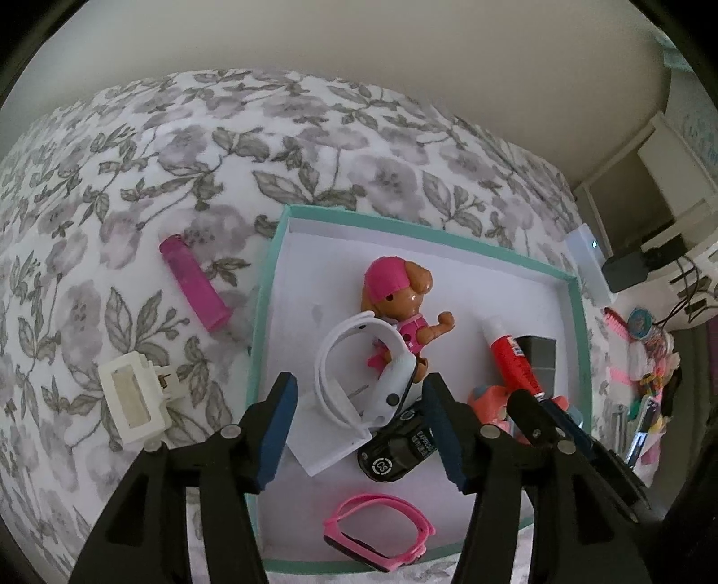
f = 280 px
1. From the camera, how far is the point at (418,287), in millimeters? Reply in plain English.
The point at (418,287) sits 160 millimeters from the camera.
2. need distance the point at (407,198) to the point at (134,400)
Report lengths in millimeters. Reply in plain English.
The vector from the point at (407,198) to the point at (134,400) has a length of 273 millimeters.
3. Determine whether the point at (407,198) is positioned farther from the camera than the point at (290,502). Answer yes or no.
Yes
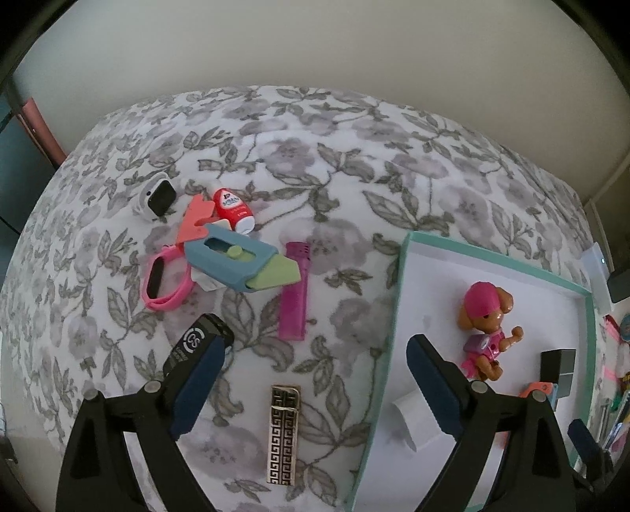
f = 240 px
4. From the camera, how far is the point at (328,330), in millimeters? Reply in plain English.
The point at (328,330) sits 181 millimeters from the camera.
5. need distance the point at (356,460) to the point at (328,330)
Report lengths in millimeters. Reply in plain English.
The vector from the point at (356,460) to the point at (328,330) has a length of 109 millimeters.
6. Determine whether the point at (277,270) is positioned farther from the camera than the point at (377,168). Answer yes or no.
No
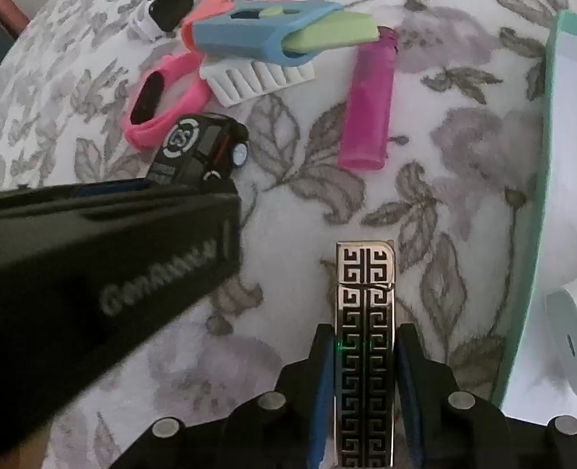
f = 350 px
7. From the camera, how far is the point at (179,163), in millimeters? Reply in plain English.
The point at (179,163) sits 135 millimeters from the camera.
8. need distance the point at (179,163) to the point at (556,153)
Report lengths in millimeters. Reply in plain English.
The vector from the point at (179,163) to the point at (556,153) has a length of 157 millimeters.
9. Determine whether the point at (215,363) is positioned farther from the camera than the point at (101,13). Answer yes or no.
No
